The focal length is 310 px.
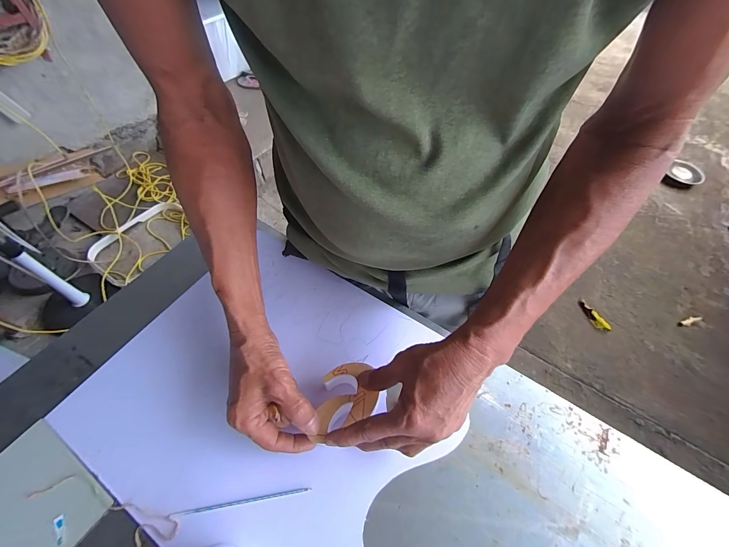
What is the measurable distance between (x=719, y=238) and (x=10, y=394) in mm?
2549

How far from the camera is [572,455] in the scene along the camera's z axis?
354 millimetres

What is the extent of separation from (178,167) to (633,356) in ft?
5.183

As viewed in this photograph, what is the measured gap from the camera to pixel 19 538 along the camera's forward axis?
0.992ft

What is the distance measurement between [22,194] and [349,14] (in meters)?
1.476

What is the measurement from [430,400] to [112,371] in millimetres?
387

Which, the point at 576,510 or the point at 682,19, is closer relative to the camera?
the point at 682,19

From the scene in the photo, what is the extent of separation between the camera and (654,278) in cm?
145.9

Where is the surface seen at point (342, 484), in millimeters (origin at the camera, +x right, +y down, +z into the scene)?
(-23, 221, 331)

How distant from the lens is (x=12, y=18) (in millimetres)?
1170

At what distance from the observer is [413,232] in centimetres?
27.6

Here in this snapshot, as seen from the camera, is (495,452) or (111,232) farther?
(111,232)

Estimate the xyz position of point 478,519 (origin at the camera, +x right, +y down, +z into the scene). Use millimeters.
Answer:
(116, 250, 319)

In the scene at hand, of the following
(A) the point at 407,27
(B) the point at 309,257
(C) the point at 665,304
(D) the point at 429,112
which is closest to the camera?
(A) the point at 407,27

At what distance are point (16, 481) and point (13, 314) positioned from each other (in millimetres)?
1385

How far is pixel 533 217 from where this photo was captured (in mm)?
311

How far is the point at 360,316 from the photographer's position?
17.23 inches

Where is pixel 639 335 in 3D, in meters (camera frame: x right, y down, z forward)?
(1.115, 0.252, 1.273)

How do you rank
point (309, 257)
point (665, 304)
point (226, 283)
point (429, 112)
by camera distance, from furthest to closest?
point (665, 304), point (309, 257), point (226, 283), point (429, 112)

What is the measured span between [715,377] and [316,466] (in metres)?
1.654

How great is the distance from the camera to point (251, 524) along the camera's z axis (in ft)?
1.023

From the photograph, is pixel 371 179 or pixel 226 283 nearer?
pixel 371 179

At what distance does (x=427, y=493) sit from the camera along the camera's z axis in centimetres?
33.1
